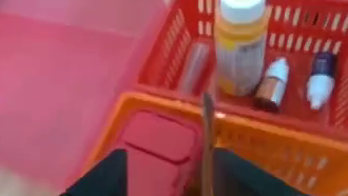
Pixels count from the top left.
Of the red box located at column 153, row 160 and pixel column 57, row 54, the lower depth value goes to the red box located at column 153, row 160.
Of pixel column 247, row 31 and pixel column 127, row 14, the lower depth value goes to pixel column 247, row 31.
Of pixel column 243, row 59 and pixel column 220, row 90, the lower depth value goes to pixel column 243, row 59.
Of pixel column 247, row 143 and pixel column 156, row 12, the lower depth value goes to pixel column 247, row 143.
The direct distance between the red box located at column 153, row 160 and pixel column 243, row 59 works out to 4.4 inches.
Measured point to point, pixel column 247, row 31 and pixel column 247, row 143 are 2.8 inches apart.
